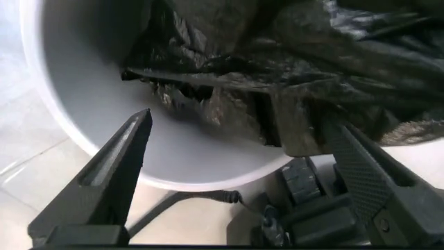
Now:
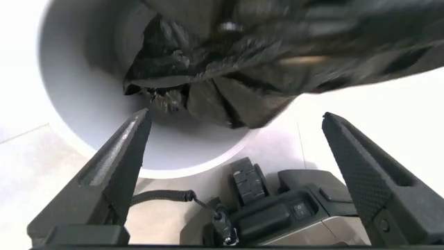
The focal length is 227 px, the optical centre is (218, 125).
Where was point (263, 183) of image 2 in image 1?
[318, 180]
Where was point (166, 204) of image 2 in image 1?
[212, 200]
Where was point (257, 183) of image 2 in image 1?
[310, 180]
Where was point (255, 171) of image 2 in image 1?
[308, 167]
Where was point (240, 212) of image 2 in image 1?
[292, 214]
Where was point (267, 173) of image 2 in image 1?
[322, 169]
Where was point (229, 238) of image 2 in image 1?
[281, 245]
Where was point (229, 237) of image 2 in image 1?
[282, 245]
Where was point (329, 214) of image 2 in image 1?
hidden
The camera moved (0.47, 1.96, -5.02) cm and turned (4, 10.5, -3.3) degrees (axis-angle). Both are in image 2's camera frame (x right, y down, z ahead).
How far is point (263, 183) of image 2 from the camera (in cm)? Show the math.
Same point in image 1: (318, 180)
Lens distortion: small
With the camera's turn undone = (318, 180) rotated by (-4, -10.5, 3.3) degrees = (269, 198)
Parallax in y = 198 - 183 = 15 px
Pixels from centre = 198 - 125 = 73 px
Depth = (focal length * move down - pixels from centre * move ahead) / parallax = (227 * 1.96 - 73 * (-5.02)) / 15 = (444.92 - (-366.46)) / 15 = 811.38 / 15 = 54.1 cm
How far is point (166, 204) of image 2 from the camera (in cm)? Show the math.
Same point in image 1: (212, 200)
Lens distortion: small
With the camera's turn undone = (212, 200) rotated by (-4, -10.5, 3.3) degrees = (164, 218)
Parallax in y = 218 - 204 = 14 px
Pixels from centre = 218 - 125 = 93 px
Depth = (focal length * move down - pixels from centre * move ahead) / parallax = (227 * 1.96 - 93 * (-5.02)) / 14 = (444.92 - (-466.86)) / 14 = 911.78 / 14 = 65.1 cm
